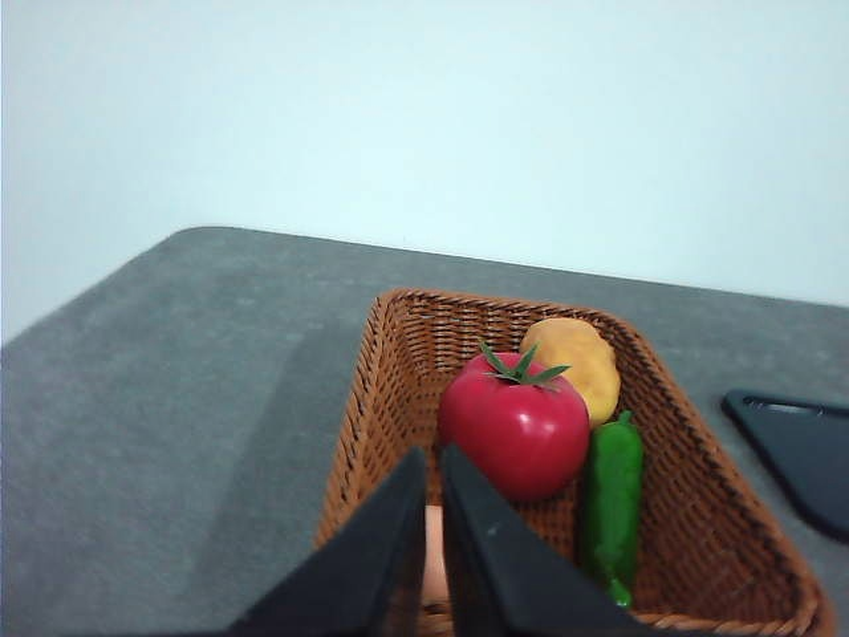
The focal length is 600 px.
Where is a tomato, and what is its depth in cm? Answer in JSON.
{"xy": [520, 425], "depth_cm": 29.7}
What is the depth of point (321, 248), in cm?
71.1
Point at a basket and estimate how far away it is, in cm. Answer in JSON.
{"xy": [720, 569], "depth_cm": 26.9}
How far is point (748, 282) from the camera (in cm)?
75.7
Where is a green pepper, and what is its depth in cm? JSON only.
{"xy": [608, 518], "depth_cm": 29.8}
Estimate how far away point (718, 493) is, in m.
0.290
